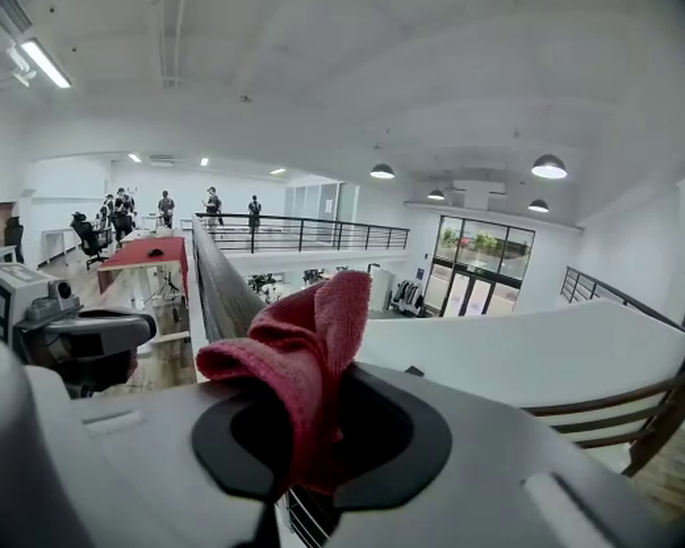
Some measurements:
How far would I have to move to get from the spot at [187, 121] to the spot at [204, 118] in a straight line (meters)? Answer in JSON.
Answer:
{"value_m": 0.34}
How far would I have to move to get from the spot at [391, 141] to the spot at [391, 197] in a straight line (meters)? Answer in JSON.
Answer:
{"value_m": 2.28}
How far would I have to move to get from the spot at [468, 208] to the spot at [384, 172] in a straight line (meters)? Answer in JSON.
Answer:
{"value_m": 2.78}
What's the camera's distance to the spot at [391, 197] (meters)? Answer in JSON.
Answer:
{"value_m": 6.28}
Is the camera closer to the spot at [187, 121] than to the spot at [391, 141]? Answer in JSON.
Answer:
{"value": true}
Of the spot at [182, 168] and the spot at [204, 118], which has the smaller depth? Answer in JSON.
Answer:
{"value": "spot at [204, 118]"}
what is distance of the spot at [468, 208] to the camera
Measure in meters. Answer in JSON.
Answer:
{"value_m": 4.66}
Say the depth of the spot at [384, 172]. Measure in meters. Answer in JSON.
Answer:
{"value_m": 3.52}
